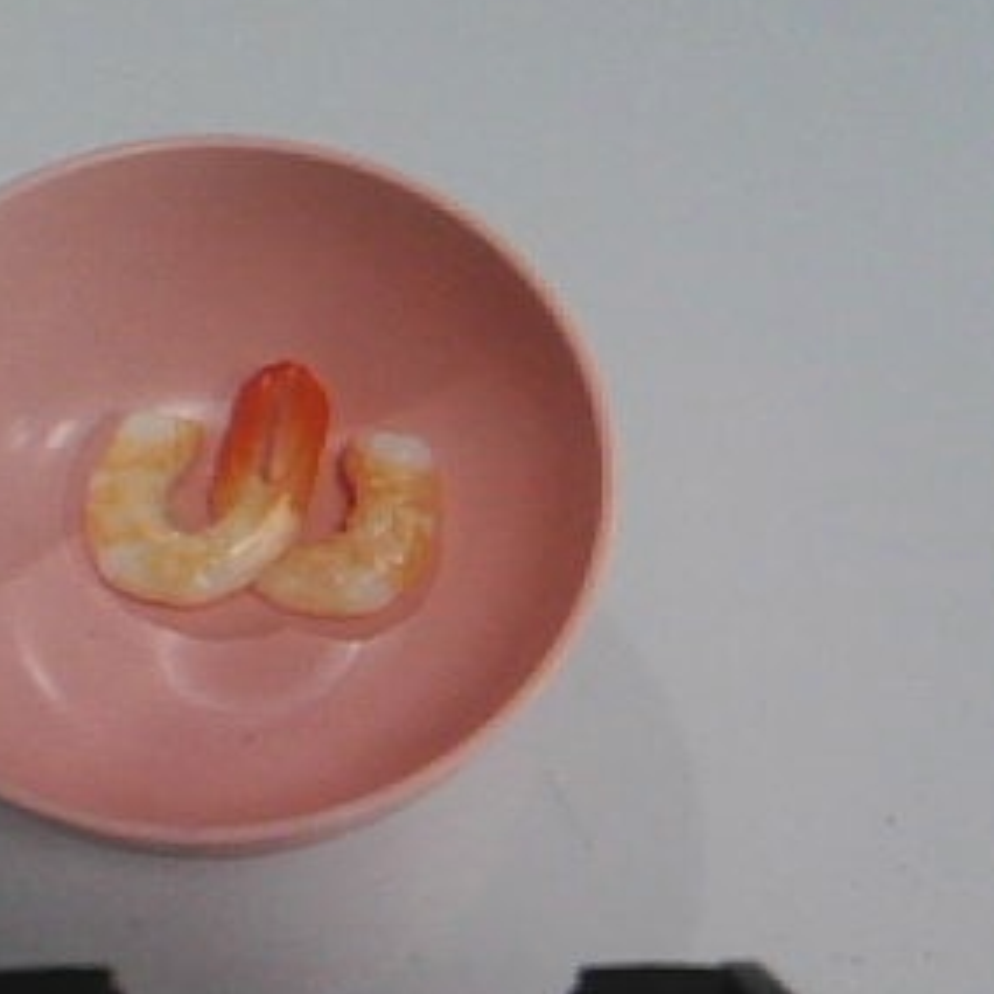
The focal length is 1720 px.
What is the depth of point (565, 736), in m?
0.33
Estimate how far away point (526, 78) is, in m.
0.40
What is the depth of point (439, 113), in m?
0.40
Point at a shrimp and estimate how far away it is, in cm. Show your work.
Position in the image: (344, 575)
Edges: (316, 614), (426, 447)
Apparent size = sqrt((426 - 316)^2 + (614 - 447)^2) = 200 px
True size: about 3.9 cm
Distance = focal length * true size / apparent size = 1720 * 3.9 / 200 = 33.5 cm
